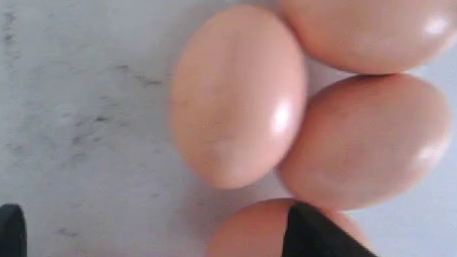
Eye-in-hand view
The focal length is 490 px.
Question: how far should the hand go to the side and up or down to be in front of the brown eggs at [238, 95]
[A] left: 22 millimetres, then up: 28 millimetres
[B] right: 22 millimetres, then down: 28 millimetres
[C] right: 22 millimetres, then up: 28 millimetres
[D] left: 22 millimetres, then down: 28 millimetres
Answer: [C]

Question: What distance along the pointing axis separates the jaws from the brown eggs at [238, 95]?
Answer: 26 millimetres.

